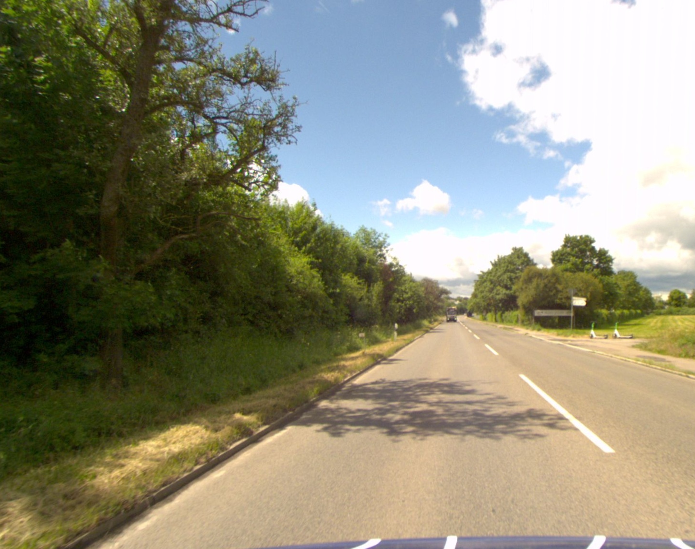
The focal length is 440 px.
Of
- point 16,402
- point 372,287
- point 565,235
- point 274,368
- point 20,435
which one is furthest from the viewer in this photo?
point 565,235

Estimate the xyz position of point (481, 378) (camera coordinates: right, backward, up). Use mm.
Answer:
(3494, -10625, -2686)

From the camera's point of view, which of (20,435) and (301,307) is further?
(301,307)

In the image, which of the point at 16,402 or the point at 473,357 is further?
the point at 473,357

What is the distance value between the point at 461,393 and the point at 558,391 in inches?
82.1

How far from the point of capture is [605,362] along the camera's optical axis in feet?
43.7

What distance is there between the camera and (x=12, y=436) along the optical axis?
18.2 feet

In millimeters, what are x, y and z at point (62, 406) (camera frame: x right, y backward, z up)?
(-4111, -7675, -2053)

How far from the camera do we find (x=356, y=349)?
21.4 m

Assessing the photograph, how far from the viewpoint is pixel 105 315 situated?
796 cm

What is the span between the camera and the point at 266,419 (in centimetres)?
677

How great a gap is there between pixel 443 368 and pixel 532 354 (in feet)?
18.8

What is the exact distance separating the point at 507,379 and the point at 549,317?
4495 centimetres

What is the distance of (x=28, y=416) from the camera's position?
21.8ft

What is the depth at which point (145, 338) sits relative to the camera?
453 inches

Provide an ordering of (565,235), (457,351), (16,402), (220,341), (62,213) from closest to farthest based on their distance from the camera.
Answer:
(16,402)
(62,213)
(220,341)
(457,351)
(565,235)

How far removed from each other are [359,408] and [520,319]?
61276 mm

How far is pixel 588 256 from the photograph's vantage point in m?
67.1

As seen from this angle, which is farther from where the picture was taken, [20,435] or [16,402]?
[16,402]

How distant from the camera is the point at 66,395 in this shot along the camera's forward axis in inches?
327

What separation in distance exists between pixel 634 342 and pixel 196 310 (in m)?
21.4

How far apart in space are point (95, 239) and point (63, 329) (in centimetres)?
168

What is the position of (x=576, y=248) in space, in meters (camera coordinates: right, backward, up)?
(36.57, -63.94, 4.37)
